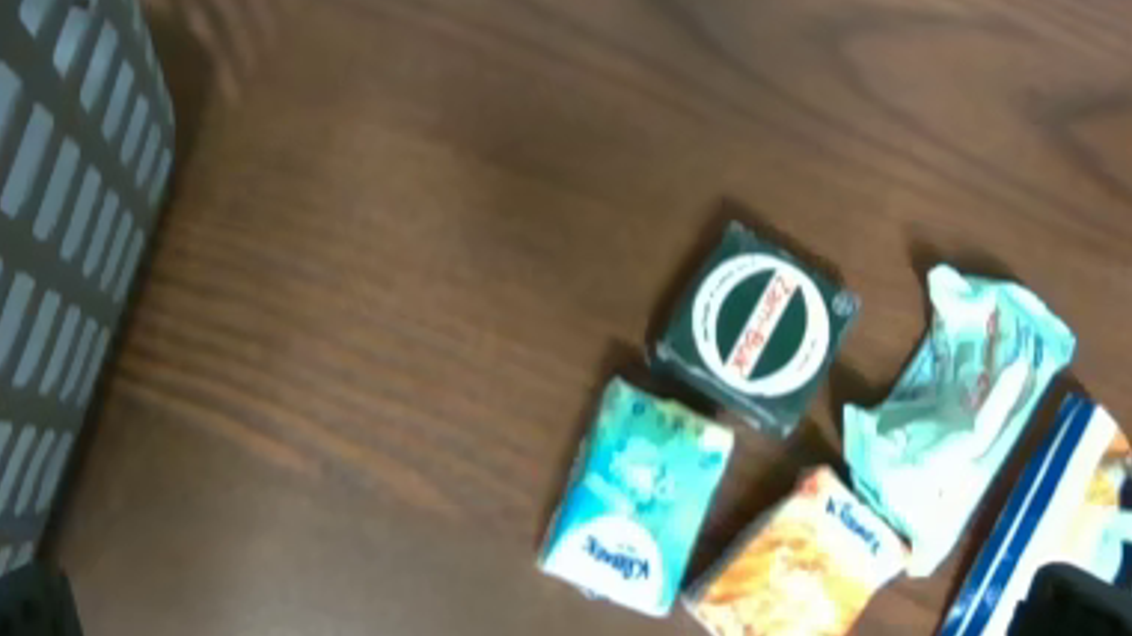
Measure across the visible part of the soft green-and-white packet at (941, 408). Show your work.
Real size ≈ 10.7 cm
Edges: (879, 509), (1019, 285)
Size in pixels = √((1019 − 879)² + (509 − 285)²) = 264 px
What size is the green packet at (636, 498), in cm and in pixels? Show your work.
Real size ≈ 7.3 cm
Edges: (599, 594), (673, 406)
Size in pixels = √((673 − 599)² + (594 − 406)²) = 202 px
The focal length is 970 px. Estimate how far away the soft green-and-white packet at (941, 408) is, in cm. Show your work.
Depth = focal length × real size ÷ size in pixels = 970 × 10.7 ÷ 264 = 39.3 cm
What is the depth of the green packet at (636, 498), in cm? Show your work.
Depth = focal length × real size ÷ size in pixels = 970 × 7.3 ÷ 202 = 35.1 cm
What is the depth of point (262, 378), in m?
0.378
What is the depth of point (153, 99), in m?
0.317
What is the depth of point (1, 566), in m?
0.290
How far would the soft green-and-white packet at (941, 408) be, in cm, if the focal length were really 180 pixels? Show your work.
Depth = focal length × real size ÷ size in pixels = 180 × 10.7 ÷ 264 = 7.3 cm
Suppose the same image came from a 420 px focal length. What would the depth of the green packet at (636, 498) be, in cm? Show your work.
Depth = focal length × real size ÷ size in pixels = 420 × 7.3 ÷ 202 = 15.2 cm
